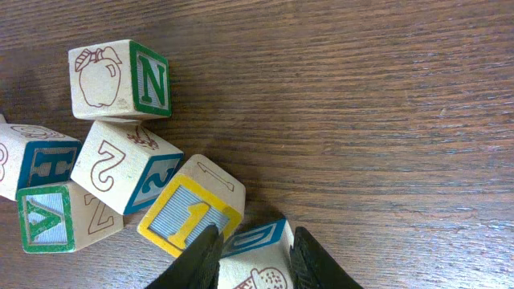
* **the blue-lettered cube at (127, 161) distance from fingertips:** 5.9 cm.
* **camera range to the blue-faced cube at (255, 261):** 9.3 cm.
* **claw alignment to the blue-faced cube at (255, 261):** 0.1 cm to the right, then 0.6 cm down.
